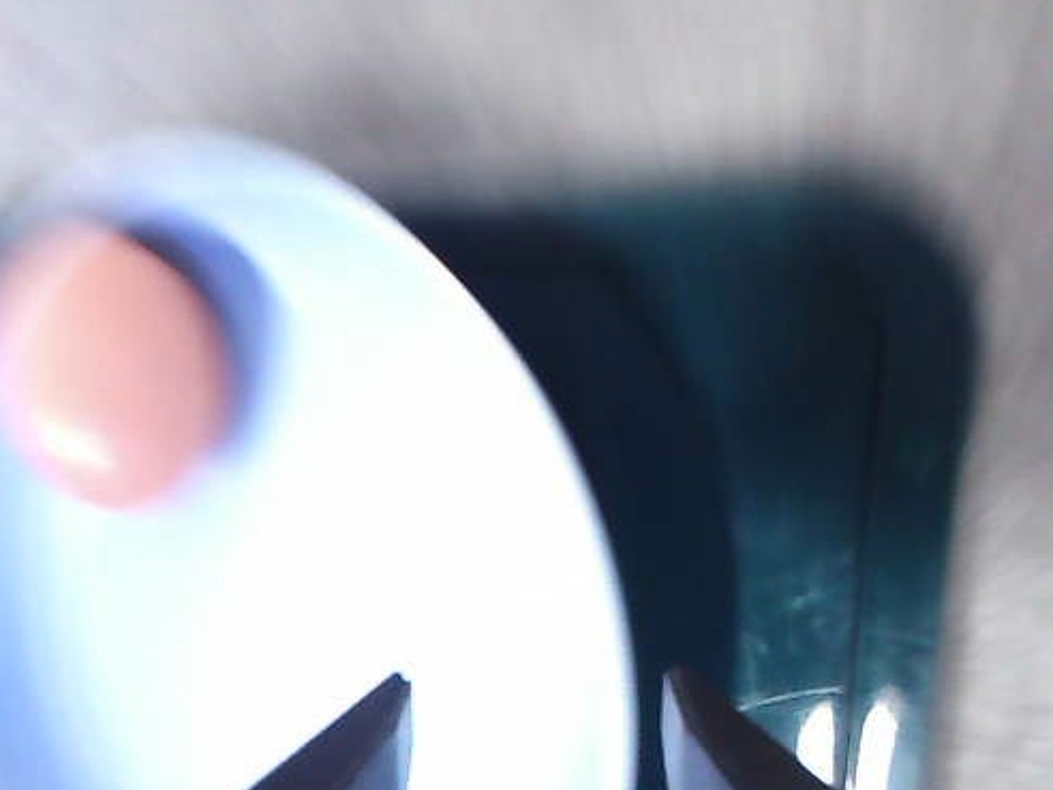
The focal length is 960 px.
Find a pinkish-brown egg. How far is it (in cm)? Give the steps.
Pixel: (110, 360)
Edges: (20, 445), (186, 278)
Apparent size = √((186 - 20)² + (445 - 278)²) = 235 px
Actual size ≈ 4.8 cm
Distance = focal length × actual size / apparent size = 960 × 4.8 / 235 = 19.6 cm
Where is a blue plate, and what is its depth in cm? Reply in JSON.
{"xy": [345, 602], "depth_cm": 20.9}
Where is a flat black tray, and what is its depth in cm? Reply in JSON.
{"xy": [797, 495], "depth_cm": 15.9}
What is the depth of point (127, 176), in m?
0.192
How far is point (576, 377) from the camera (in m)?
0.178
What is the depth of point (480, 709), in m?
0.191
